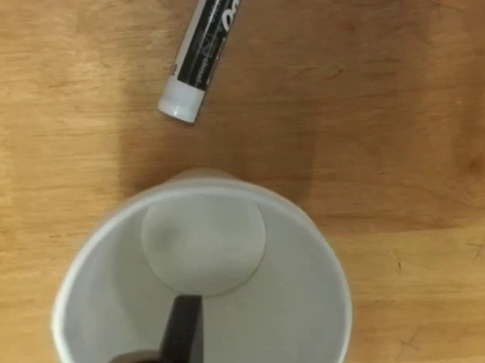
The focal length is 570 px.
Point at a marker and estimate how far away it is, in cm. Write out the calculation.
Position in the image: (218, 5)
Edges: (188, 25), (225, 40)
Size in the image = sqrt((225 - 188)^2 + (40 - 25)^2) = 40 px
Physical size: about 1.7 cm
Distance = focal length * physical size / size in the image = 570 * 1.7 / 40 = 24.2 cm
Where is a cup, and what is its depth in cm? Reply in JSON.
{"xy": [207, 236], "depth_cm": 28.8}
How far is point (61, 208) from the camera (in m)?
0.281
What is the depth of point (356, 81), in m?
0.275
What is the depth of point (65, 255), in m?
0.288
